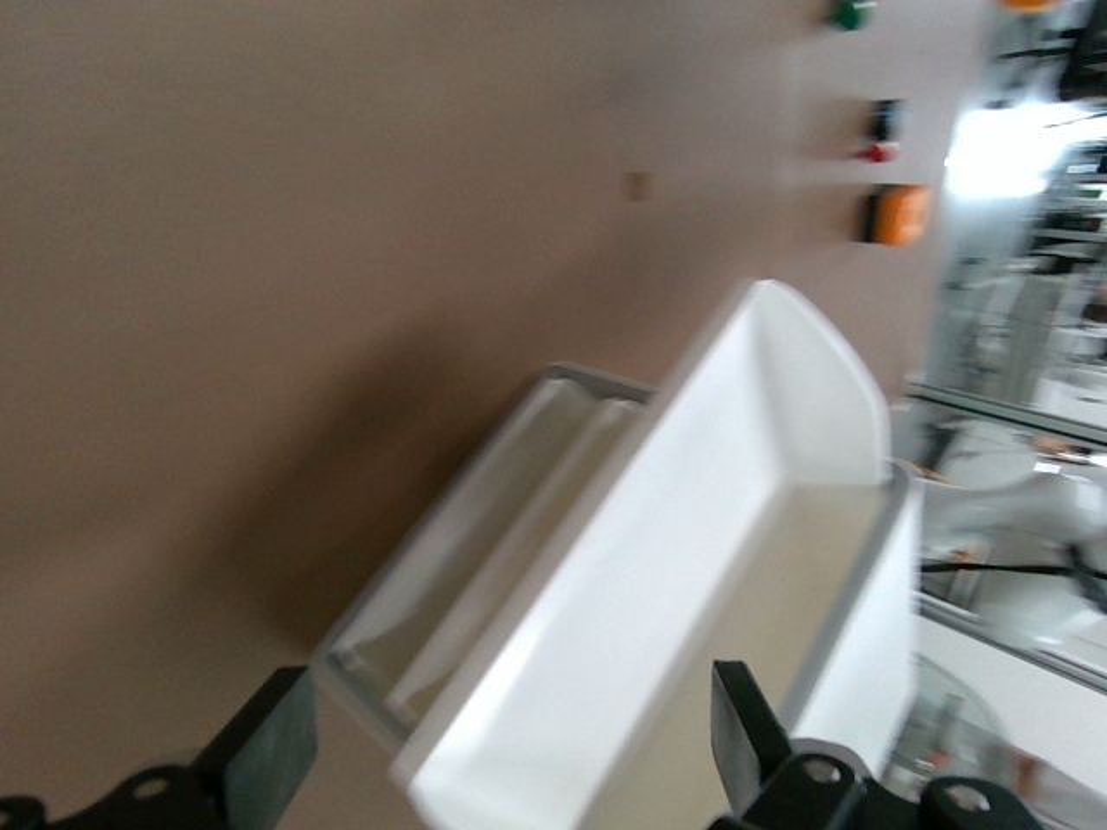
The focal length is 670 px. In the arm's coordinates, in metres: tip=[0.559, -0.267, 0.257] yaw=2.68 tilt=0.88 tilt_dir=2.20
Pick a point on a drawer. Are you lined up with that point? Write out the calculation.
Drawer: at (727, 519)
Spot straight below the gripper: (143, 394)
Offset right in the image ≈ 0.223 m
Offset up in the image ≈ -0.096 m
Image right, in the arm's axes = (cos(yaw), sin(yaw)) = (cos(2.68), sin(2.68)) = (-0.895, 0.445)
Image up, in the arm's axes = (-sin(yaw), cos(yaw)) = (-0.445, -0.895)
Move = offset right · image right + offset up · image up = 0.223 · (-0.895, 0.445) + (-0.096) · (-0.445, -0.895) = (-0.157, 0.185) m
Target = tip + move = (0.559, -0.267) + (-0.157, 0.185) = (0.402, -0.082) m
Length of the move = √((-0.157)² + 0.185²) = 0.243 m
Lined up (within 0.02 m)? 0.243 ≥ 0.02, so no
